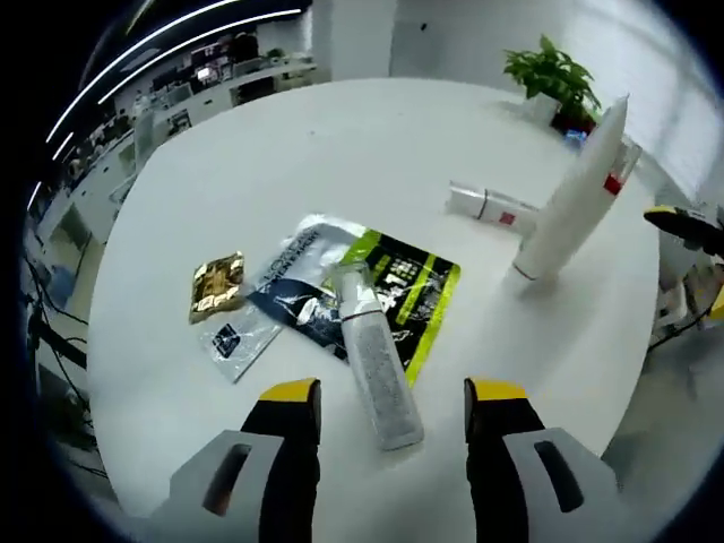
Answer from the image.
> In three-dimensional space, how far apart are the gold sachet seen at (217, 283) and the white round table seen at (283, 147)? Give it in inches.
10.5
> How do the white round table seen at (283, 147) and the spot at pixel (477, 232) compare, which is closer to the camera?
spot at pixel (477, 232)
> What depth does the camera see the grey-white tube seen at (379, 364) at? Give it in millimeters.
127
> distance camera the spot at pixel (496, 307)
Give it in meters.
0.188
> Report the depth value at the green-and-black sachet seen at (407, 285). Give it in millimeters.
192
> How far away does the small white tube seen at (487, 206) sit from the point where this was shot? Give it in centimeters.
22.8
